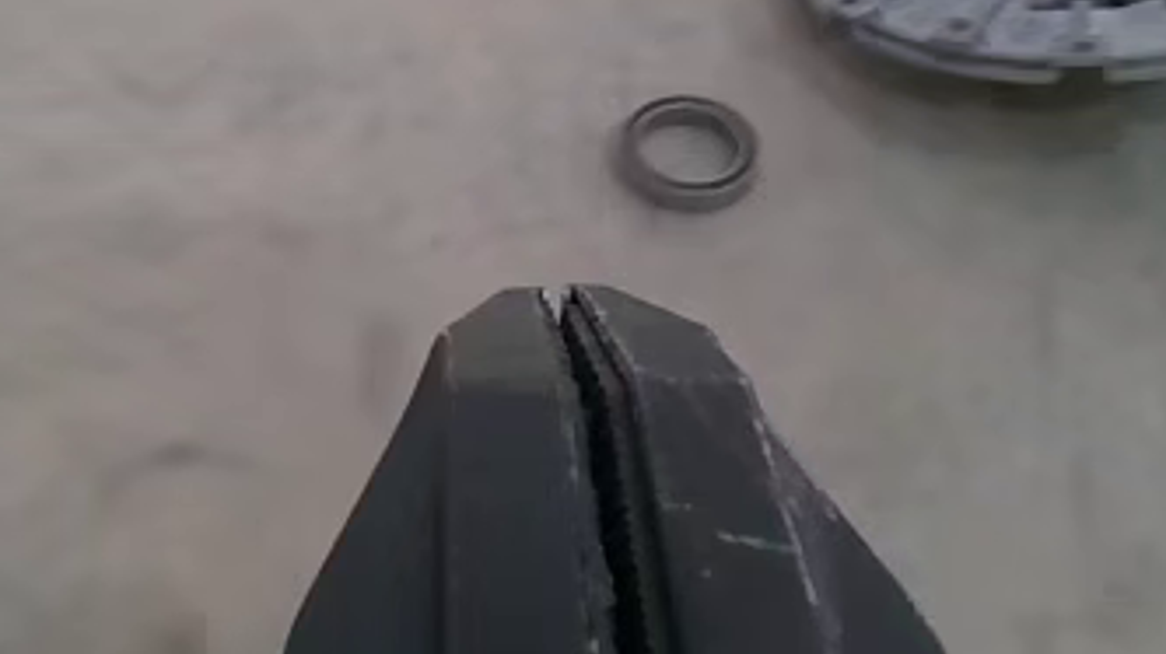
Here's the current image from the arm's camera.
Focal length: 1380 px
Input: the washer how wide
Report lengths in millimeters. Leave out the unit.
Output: 19
